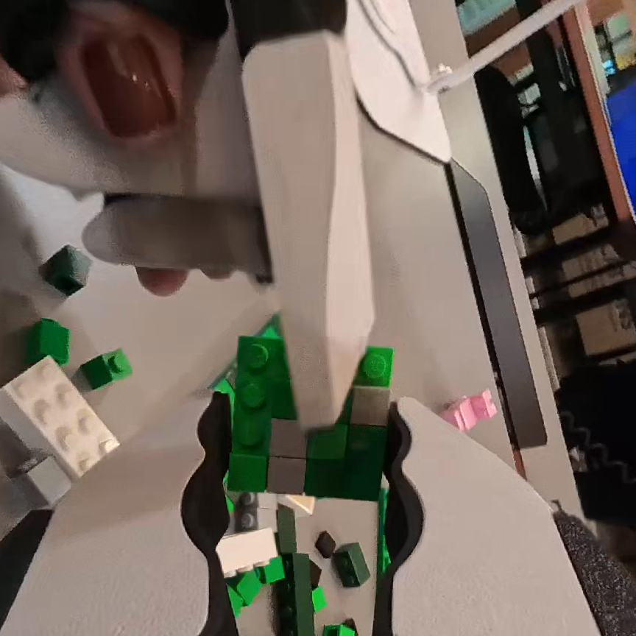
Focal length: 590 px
Question: Pick the farther one: the spot at pixel (155, 237) or the spot at pixel (431, 453).
Answer: The spot at pixel (155, 237)

Question: Does the spot at pixel (211, 444) lie beyond 17 centimeters of the camera? Yes or no?
Answer: No

Question: Range to the spot at pixel (121, 146)? Answer in cm.
Answer: 10.1 centimeters

Question: For this image, determine the depth of the spot at pixel (349, 236). Answer in cm.
Answer: 9.6 centimeters

Question: Please tell me the depth of the spot at pixel (542, 123) as seen from the camera. Answer in cm.
Answer: 236.7 centimeters

